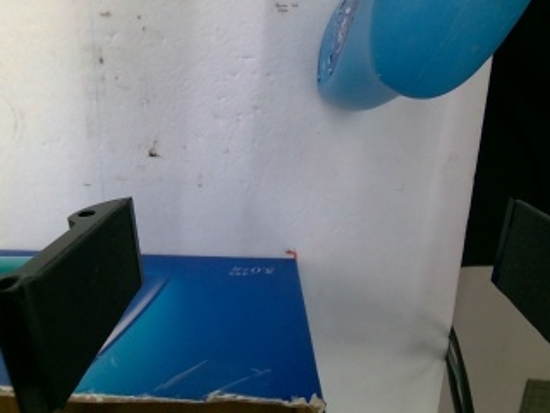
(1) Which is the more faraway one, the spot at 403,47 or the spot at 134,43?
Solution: spot at 134,43
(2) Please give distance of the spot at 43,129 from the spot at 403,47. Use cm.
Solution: 26.9
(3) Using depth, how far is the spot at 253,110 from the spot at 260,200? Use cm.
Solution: 6.9
